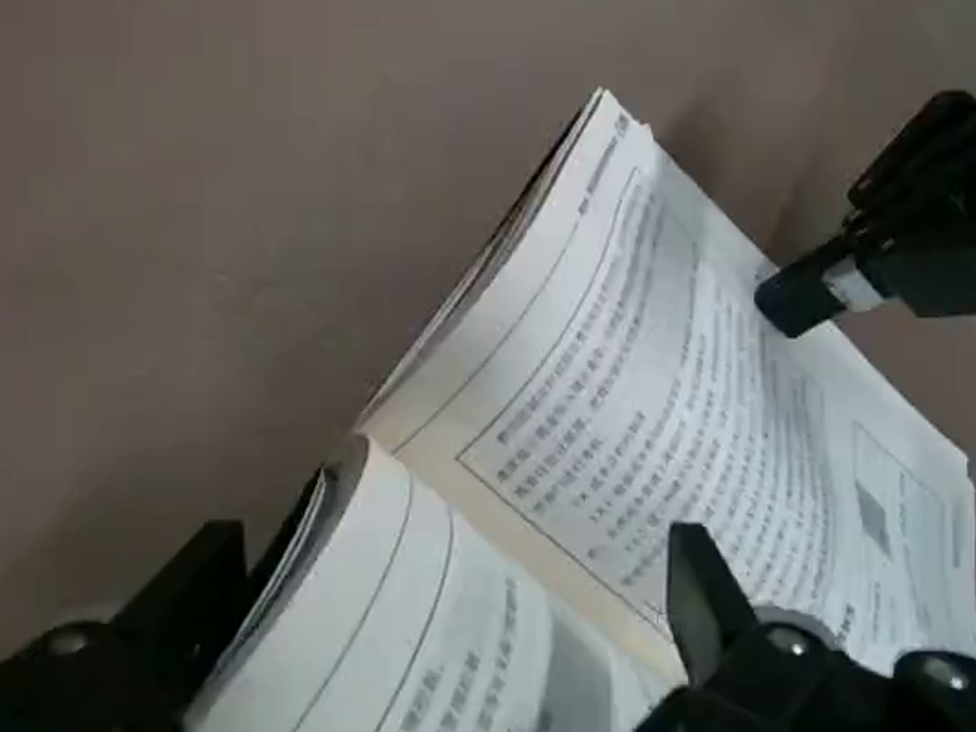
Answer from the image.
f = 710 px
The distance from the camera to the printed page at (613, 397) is 8 inches.
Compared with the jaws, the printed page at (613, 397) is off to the right.
